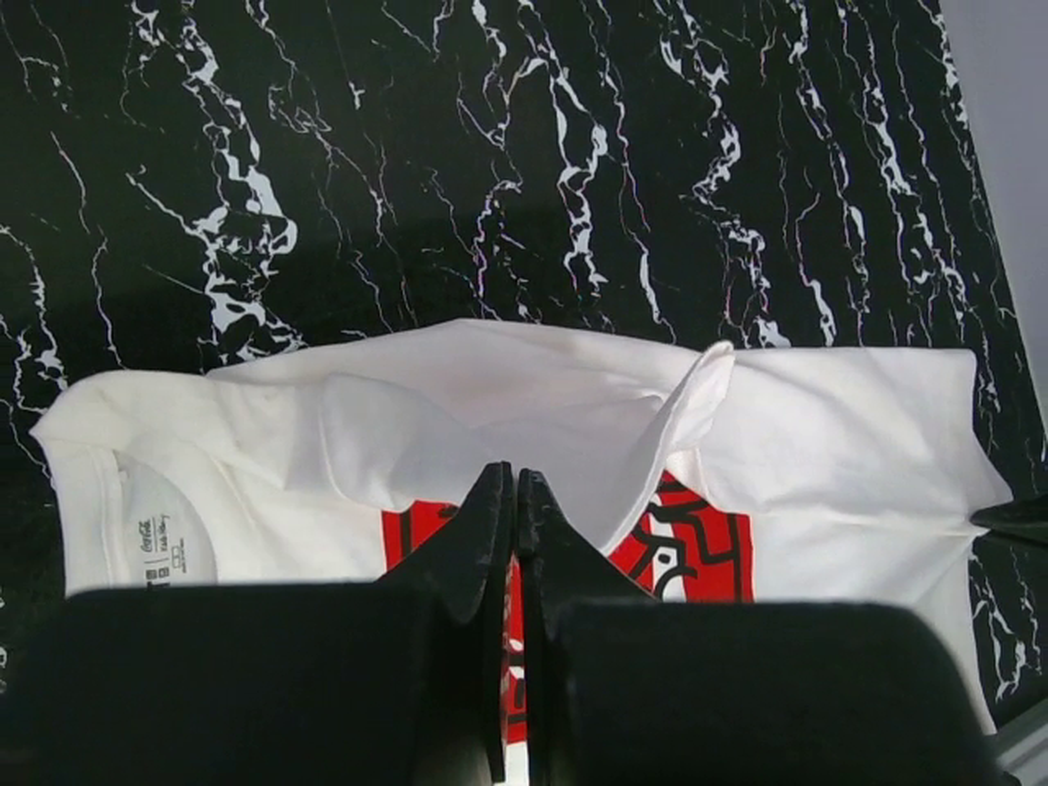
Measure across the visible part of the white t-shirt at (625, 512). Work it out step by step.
Physical size ≈ 63.2 cm
Edges: (52, 468), (971, 540)
Apparent size = sqrt((971 - 52)^2 + (540 - 468)^2) = 922 px
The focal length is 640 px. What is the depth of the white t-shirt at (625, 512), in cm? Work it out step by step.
Depth = focal length * physical size / apparent size = 640 * 63.2 / 922 = 43.9 cm
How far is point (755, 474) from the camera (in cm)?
44.8
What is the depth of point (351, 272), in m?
0.377
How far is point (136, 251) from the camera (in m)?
0.341
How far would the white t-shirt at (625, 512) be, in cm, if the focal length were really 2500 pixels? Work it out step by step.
Depth = focal length * physical size / apparent size = 2500 * 63.2 / 922 = 171.4 cm
